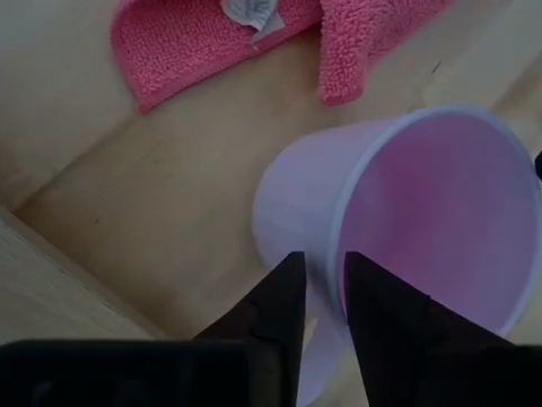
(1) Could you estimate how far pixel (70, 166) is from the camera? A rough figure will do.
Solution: 16 centimetres
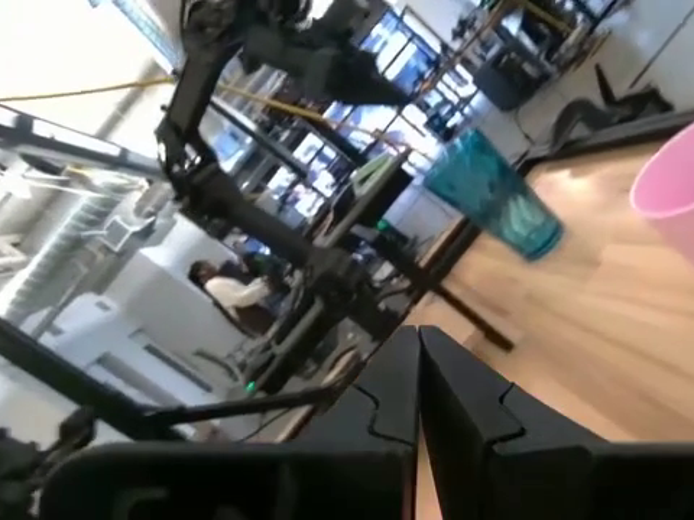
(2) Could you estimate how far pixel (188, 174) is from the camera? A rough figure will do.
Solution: 69 centimetres
